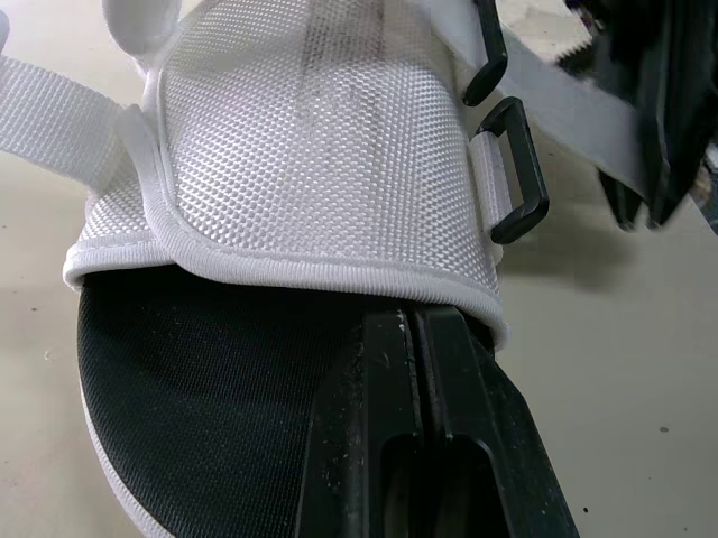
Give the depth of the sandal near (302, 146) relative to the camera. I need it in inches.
3.9
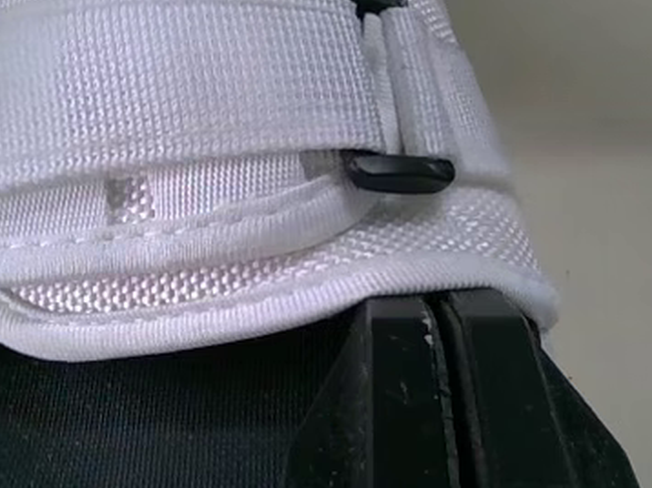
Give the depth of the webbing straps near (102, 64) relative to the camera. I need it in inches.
3.3
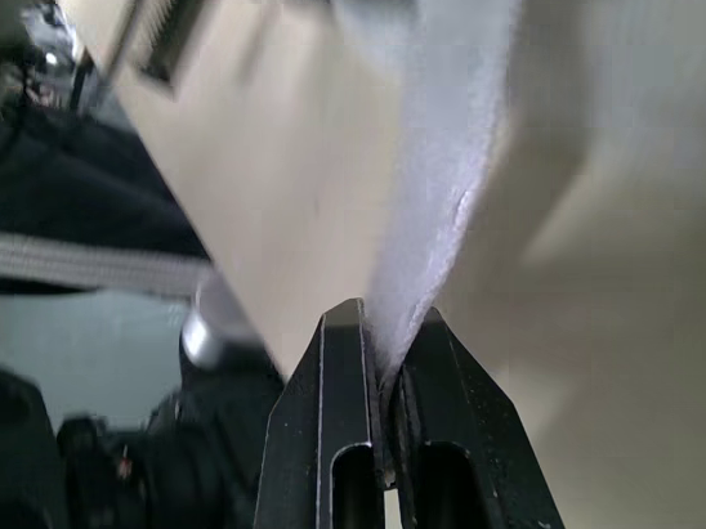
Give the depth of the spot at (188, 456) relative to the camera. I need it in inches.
10.3
